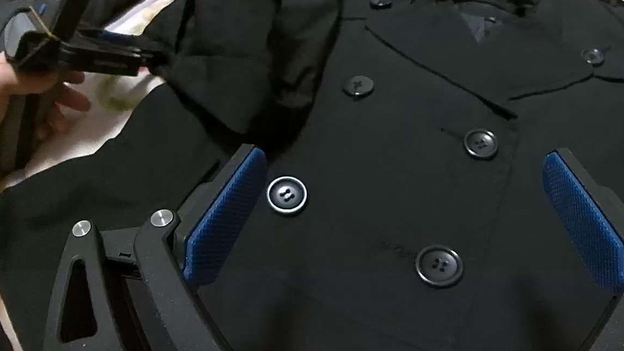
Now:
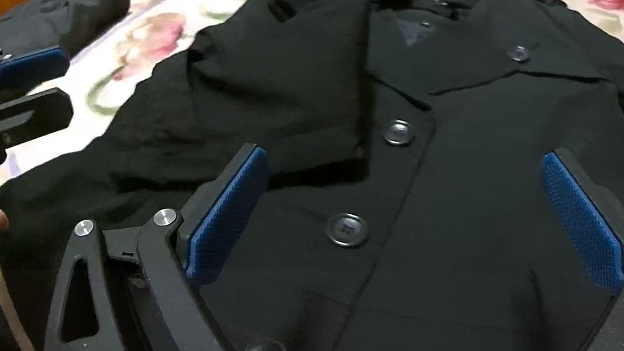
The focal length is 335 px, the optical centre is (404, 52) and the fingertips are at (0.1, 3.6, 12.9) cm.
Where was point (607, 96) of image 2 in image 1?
out of view
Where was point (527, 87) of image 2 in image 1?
[604, 93]
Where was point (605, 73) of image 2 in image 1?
out of view
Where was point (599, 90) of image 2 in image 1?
out of view
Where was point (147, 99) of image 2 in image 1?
[169, 93]
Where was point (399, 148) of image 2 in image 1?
[482, 162]
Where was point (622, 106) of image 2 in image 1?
out of view
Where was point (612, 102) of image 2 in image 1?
out of view
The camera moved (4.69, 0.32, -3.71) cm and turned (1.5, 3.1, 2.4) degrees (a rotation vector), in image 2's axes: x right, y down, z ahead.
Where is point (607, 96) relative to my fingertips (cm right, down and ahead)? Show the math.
Same point in image 1: out of view, so can't triangulate
Estimated depth ≈ 25.9 cm
Right of the camera ≈ 18.3 cm
Down from the camera ≈ 4.0 cm
From the fingertips = (right, down, depth) - fingertips = (18.3, 4.0, 25.9) - (0.1, 3.6, 12.9) = (18.2, 0.4, 13.0) cm
Would the fingertips close on that exact spot? no
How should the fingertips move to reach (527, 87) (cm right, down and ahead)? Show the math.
Same point in image 1: (604, 93)
Lens distortion: too large to triangulate
Estimated depth ≈ 29.4 cm
Right of the camera ≈ 11.4 cm
Down from the camera ≈ 3.2 cm
From the fingertips = (right, down, depth) - fingertips = (11.4, 3.2, 29.4) - (0.1, 3.6, 12.9) = (11.3, -0.4, 16.5) cm
Would the fingertips close on that exact spot? no
